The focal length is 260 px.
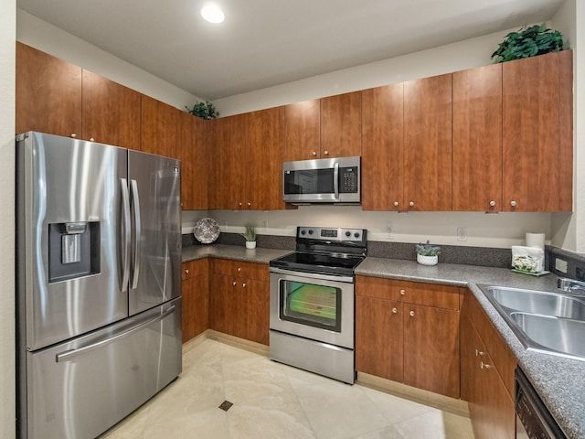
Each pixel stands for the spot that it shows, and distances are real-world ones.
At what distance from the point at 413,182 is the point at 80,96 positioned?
263 cm

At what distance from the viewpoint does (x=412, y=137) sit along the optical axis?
2.14 meters

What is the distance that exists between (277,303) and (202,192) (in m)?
1.55

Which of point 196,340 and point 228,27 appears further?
point 196,340

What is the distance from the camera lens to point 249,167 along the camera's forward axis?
2871mm

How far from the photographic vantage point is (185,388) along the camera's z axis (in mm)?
2092

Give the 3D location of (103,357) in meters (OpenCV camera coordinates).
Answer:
(-1.16, 0.84, 1.62)

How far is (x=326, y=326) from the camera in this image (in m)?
2.21

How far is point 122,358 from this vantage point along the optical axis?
5.64 feet

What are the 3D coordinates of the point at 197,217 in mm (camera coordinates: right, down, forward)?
(-1218, -29, 3396)

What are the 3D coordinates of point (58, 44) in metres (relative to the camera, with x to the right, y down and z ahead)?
(-1.85, -1.38, 2.08)

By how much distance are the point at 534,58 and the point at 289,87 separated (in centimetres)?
211

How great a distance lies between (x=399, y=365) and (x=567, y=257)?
4.38ft

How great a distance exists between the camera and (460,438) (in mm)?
1633

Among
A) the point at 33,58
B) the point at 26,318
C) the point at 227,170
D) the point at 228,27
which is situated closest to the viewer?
the point at 26,318

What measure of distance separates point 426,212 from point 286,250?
4.86ft

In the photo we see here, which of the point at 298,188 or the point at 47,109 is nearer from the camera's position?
the point at 47,109

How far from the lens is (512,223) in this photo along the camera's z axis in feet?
6.95

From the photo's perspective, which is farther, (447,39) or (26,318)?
(447,39)

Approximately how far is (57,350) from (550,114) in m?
3.30

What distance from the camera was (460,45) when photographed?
2258 mm

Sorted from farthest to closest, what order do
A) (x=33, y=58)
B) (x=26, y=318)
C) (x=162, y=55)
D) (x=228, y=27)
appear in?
(x=162, y=55)
(x=228, y=27)
(x=33, y=58)
(x=26, y=318)

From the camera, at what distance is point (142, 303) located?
1.83m
